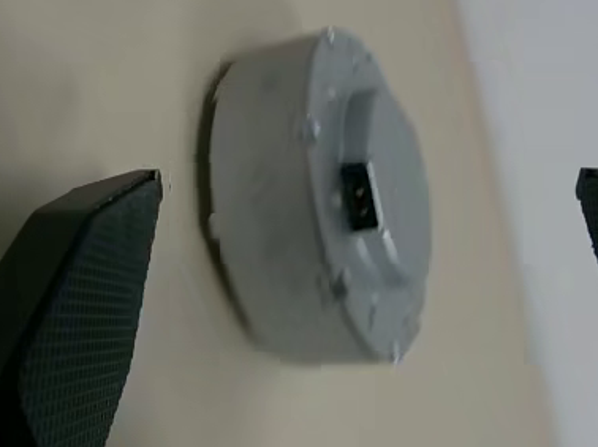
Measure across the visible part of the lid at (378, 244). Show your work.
Real size ≈ 8.9 cm
Opposite edges: (346, 33), (396, 360)
Size in the image = √((396 − 346)² + (360 − 33)²) = 331 px
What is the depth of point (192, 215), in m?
0.15
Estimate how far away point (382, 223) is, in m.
0.15
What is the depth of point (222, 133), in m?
0.16
